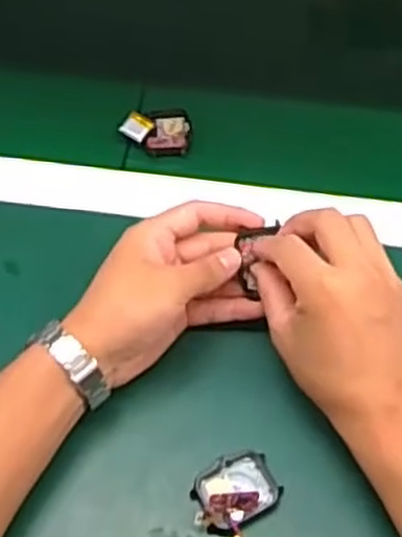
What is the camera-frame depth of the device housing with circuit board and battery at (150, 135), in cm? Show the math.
Opposite edges: (117, 131), (191, 129)
Actual size parallel to the image plane ≈ 5.9 cm
Size in the image = √((191 - 117)² + (131 - 129)²) = 74 px
Focal length ≈ 790 px
Distance from the camera = focal length × actual size / size in the image = 790 × 5.9 / 74 = 63.0 cm
